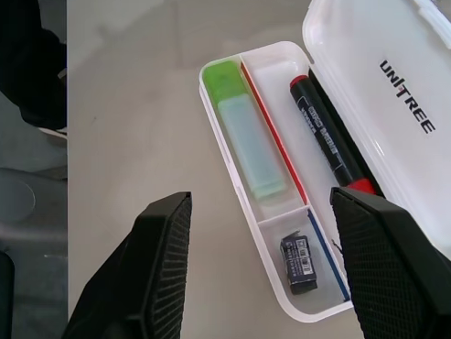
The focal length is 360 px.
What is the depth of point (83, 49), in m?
0.34
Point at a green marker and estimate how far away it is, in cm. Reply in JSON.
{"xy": [228, 91], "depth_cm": 28.6}
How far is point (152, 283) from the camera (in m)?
0.06
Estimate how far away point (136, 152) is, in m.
0.28
